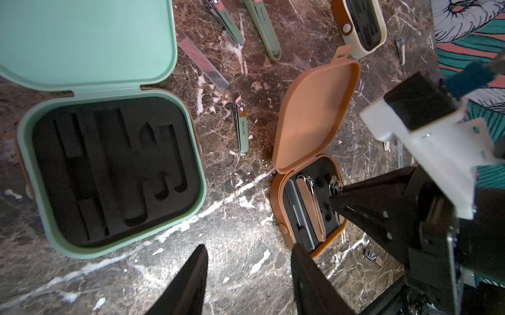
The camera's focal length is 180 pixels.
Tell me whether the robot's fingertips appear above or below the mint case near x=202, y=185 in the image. Below
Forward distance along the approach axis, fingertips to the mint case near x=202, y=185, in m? ~0.070 metres
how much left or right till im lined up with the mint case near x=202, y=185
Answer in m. Left: 0.042 metres
